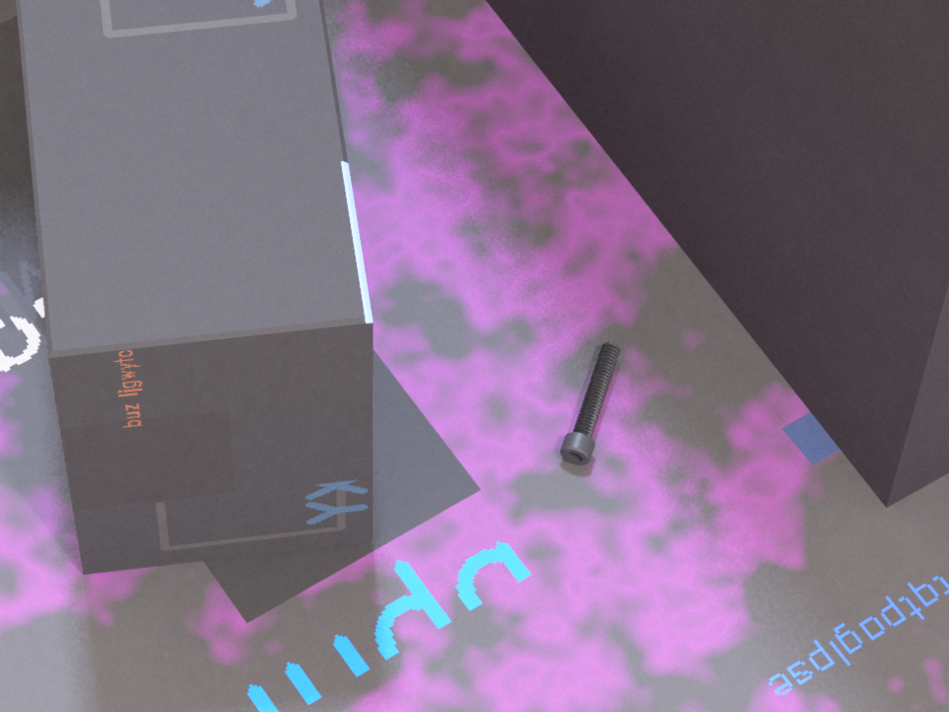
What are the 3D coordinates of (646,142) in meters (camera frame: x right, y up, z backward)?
(0.035, 0.043, -0.645)

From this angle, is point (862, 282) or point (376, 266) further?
point (376, 266)

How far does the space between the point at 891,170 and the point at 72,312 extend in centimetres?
14.4

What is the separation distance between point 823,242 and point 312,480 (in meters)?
0.105

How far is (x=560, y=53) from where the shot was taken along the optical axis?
0.663 metres

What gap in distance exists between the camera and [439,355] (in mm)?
638

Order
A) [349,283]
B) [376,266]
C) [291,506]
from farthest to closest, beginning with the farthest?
[376,266], [291,506], [349,283]

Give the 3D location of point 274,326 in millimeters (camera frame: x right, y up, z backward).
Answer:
(-34, 5, -546)

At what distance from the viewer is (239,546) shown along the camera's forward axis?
0.608 meters

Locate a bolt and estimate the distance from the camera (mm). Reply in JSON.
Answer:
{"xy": [590, 407], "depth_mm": 627}

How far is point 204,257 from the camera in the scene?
21.79 inches

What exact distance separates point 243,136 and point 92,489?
0.071 metres

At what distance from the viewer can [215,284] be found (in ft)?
1.806

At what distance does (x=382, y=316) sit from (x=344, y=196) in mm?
84

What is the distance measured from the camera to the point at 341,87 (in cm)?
67.3

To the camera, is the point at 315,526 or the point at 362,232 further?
the point at 362,232

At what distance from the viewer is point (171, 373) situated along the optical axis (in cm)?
55.2

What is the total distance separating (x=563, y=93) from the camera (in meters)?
0.671
